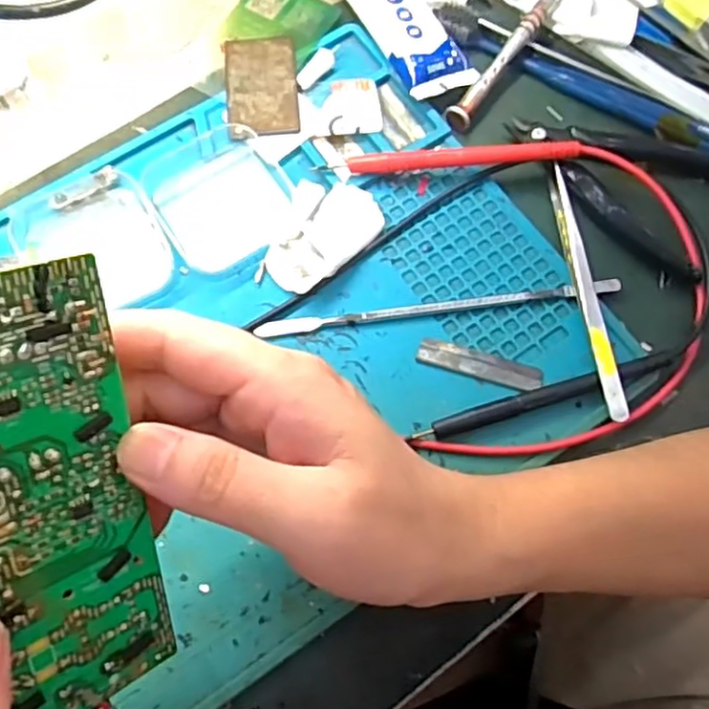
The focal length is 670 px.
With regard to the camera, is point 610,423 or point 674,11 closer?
point 610,423

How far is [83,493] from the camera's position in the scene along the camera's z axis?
0.609 feet

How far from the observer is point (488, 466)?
0.29m

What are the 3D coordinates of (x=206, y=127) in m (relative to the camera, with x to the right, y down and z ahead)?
(-0.076, -0.117, 0.347)

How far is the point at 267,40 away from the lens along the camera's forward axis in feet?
1.19

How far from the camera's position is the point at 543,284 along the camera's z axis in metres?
0.32

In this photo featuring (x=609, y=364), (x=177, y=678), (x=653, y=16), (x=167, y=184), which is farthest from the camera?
(x=653, y=16)

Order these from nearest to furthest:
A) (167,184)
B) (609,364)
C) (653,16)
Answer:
1. (609,364)
2. (167,184)
3. (653,16)

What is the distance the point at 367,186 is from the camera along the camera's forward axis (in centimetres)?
33.9

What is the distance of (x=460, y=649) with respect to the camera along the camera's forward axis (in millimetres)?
276

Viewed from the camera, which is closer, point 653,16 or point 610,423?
point 610,423

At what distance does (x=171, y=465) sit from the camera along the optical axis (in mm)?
187

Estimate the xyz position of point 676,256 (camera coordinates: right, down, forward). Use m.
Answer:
(0.154, -0.047, 0.324)

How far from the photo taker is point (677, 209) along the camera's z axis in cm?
32.7

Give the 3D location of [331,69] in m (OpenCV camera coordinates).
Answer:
(-0.013, -0.153, 0.363)

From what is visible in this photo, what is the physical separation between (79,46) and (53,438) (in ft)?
0.94

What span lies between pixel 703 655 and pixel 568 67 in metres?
0.43

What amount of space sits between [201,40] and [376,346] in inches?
8.04

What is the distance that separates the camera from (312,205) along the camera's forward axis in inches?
12.99

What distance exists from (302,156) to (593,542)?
0.748 feet

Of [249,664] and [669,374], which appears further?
[669,374]

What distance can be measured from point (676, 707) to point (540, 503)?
0.39 metres

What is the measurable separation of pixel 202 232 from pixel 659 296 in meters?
0.22
